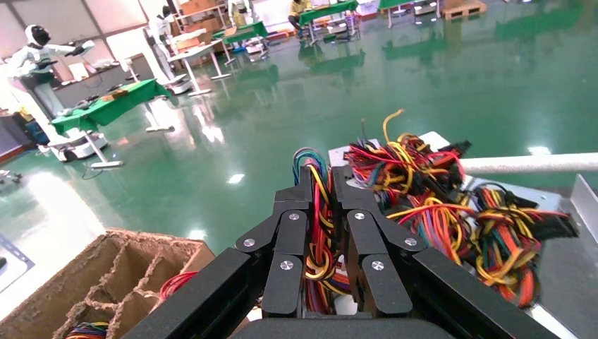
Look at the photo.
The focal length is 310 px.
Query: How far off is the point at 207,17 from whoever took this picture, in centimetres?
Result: About 859.2 cm
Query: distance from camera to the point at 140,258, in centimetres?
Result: About 57.9 cm
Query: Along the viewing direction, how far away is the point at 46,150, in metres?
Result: About 5.043 m
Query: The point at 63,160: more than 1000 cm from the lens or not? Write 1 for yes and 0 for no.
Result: 0
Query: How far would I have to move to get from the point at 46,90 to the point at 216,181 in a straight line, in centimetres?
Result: About 286.6 cm
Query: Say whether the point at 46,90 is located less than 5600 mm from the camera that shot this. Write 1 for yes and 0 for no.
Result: 1
